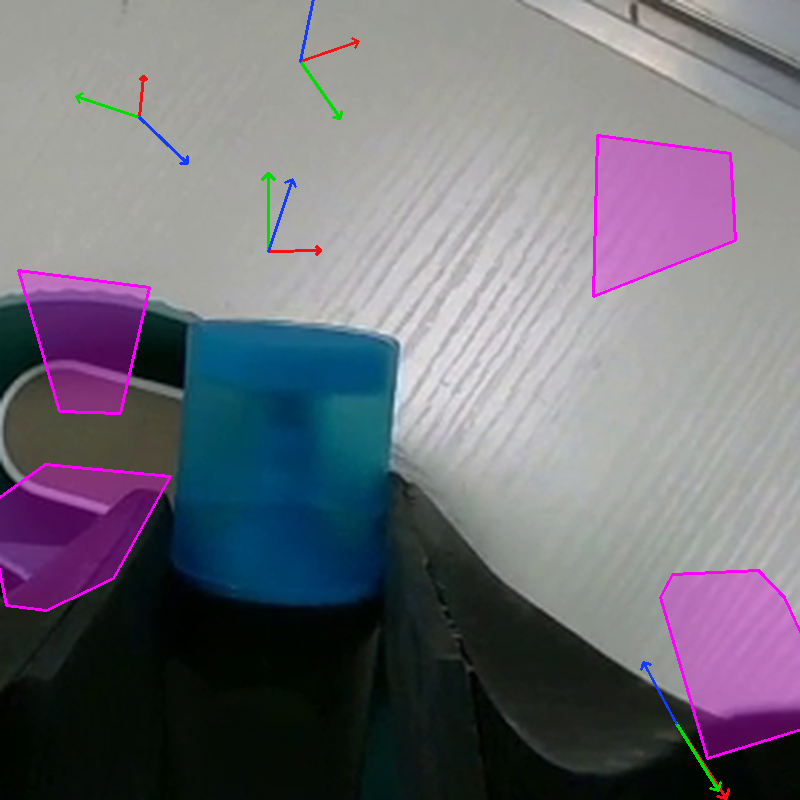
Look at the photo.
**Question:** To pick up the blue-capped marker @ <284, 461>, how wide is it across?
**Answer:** 2.6cm.

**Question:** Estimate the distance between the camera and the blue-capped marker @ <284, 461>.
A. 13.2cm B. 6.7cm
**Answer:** A

